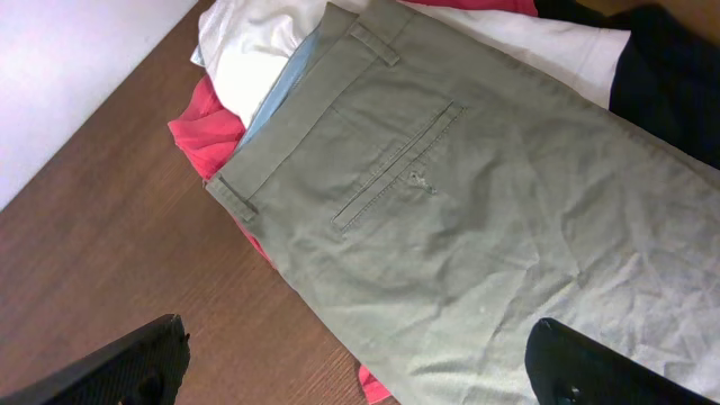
**Question:** Compute the depth of the dark cloth at pixel (675, 78) in camera coordinates. A rough figure will do.
**Answer:** ~0.27 m.

**Question:** does point (57, 299) sit closer to the lens than the grey trousers at pixel (473, 214) does
**Answer:** No.

**Question:** For the log: distance between the grey trousers at pixel (473, 214) and the dark cloth at pixel (675, 78)? A rough figure will do.
**Answer:** ~0.19 m.

**Question:** point (533, 222) further from lens than point (284, 19)
**Answer:** No.

**Question:** Tell me how far into the scene point (608, 359) sits, measured from the camera. A rough figure will do.
**Answer:** ~0.07 m.

**Question:** From the camera, how far is point (60, 302)? A rough figure will do.
**Answer:** ~0.35 m.

**Question:** Compare the depth of point (281, 51) and point (645, 230). Which is farther?
**Answer:** Point (281, 51).

**Question:** I'd like to know the distance between point (57, 299) and point (284, 19). A rough figure will do.
**Answer:** ~0.35 m.

